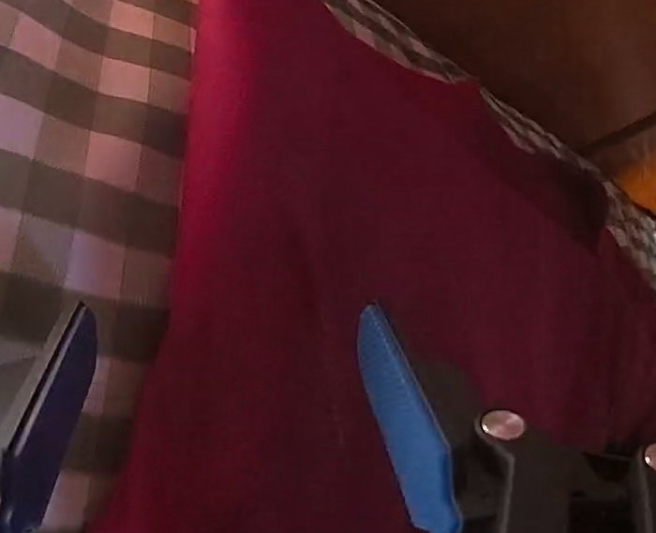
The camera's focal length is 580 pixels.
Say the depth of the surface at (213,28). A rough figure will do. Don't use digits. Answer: seven inches
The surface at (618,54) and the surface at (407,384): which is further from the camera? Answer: the surface at (618,54)
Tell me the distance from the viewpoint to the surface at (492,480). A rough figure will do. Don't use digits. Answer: three inches
